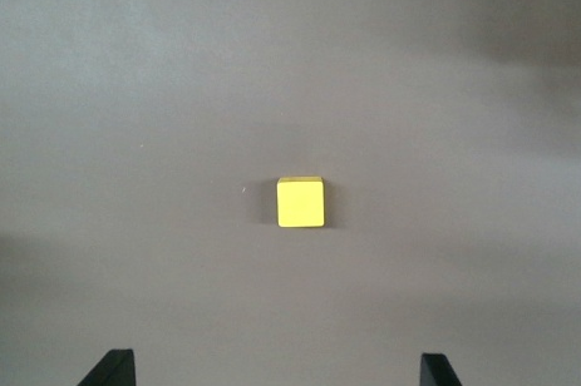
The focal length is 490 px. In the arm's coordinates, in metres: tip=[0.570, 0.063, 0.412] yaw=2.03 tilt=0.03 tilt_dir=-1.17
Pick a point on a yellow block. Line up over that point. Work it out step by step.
Yellow block: at (300, 202)
Spot straight below the gripper: (311, 204)
Offset right in the picture ~ -0.012 m
Offset up in the picture ~ 0.003 m
Picture right, in the arm's axes = (cos(yaw), sin(yaw)) = (cos(2.03), sin(2.03)) = (-0.443, 0.896)
Picture up, in the arm's axes = (-sin(yaw), cos(yaw)) = (-0.896, -0.443)
Move = offset right * picture right + offset up * picture up = -0.012 * (-0.443, 0.896) + 0.003 * (-0.896, -0.443) = (0.003, -0.012) m
Goal = tip + move = (0.570, 0.063) + (0.003, -0.012) = (0.573, 0.051) m
Length of the move = sqrt(0.003**2 + (-0.012)**2) = 0.012 m
Already lined up (within 0.02 m)? 0.012 < 0.02, so yes
